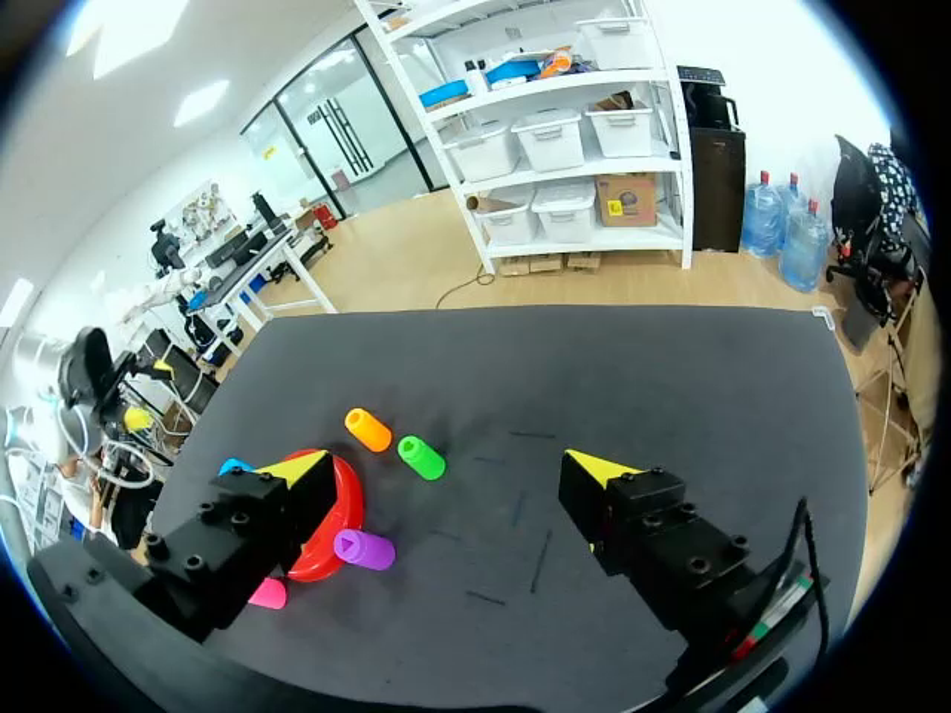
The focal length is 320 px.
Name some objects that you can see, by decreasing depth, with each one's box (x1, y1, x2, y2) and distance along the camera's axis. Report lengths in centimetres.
cardboard box: [498, 257, 530, 276], 163.4 cm
cardboard box: [529, 254, 563, 273], 155.3 cm
white storage bin: [474, 186, 539, 245], 146.4 cm
cardboard box: [566, 251, 602, 270], 142.3 cm
white storage bin: [532, 180, 596, 242], 129.4 cm
cardboard box: [596, 174, 657, 227], 123.9 cm
white storage bin: [444, 120, 519, 181], 117.5 cm
white storage bin: [511, 108, 584, 172], 102.0 cm
white storage bin: [585, 102, 654, 157], 91.8 cm
orange plastic cup: [345, 408, 392, 453], 31.8 cm
green plastic cup: [397, 435, 446, 480], 26.7 cm
red plate: [284, 449, 364, 582], 24.3 cm
purple plastic cup: [334, 529, 395, 570], 21.7 cm

